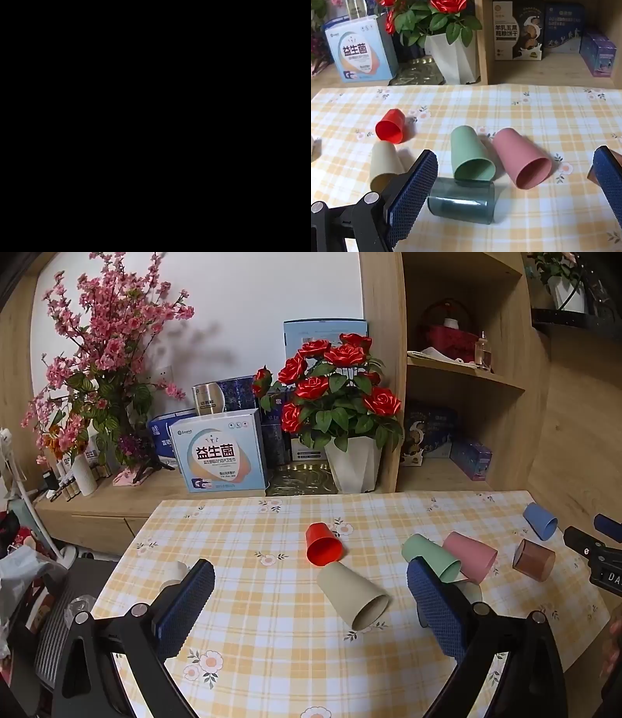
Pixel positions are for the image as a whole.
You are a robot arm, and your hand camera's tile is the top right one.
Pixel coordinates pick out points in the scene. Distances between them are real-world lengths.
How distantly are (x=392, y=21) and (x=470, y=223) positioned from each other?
1.623 ft

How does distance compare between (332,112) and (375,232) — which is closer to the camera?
(375,232)

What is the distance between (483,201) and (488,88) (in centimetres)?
36.5

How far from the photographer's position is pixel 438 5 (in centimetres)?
41.6

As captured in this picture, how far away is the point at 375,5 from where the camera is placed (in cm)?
69.1

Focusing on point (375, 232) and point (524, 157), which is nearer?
point (375, 232)

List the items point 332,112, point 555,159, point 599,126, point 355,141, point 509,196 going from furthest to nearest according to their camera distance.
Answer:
point 332,112
point 355,141
point 599,126
point 555,159
point 509,196

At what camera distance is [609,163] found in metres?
0.083

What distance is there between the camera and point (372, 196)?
0.262 feet

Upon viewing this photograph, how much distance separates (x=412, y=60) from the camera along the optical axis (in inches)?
34.00

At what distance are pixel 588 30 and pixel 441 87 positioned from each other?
567mm

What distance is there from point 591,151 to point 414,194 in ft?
1.334

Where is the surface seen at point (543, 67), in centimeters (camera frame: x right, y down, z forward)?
(26.2, -20.3, 70.2)

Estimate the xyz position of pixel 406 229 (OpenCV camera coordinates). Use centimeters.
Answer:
(-2.7, 4.4, 8.3)

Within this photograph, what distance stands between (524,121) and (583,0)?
0.593 m

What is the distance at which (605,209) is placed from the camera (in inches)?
11.68

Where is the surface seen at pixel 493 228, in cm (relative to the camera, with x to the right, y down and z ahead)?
(3.6, 16.4, 32.1)

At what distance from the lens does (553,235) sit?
291 millimetres

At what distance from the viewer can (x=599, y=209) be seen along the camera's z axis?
300 millimetres

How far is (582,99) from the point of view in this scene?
512 millimetres

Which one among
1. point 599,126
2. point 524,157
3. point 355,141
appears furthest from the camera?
point 355,141

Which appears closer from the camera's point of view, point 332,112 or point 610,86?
point 610,86

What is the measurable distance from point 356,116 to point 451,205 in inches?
17.27
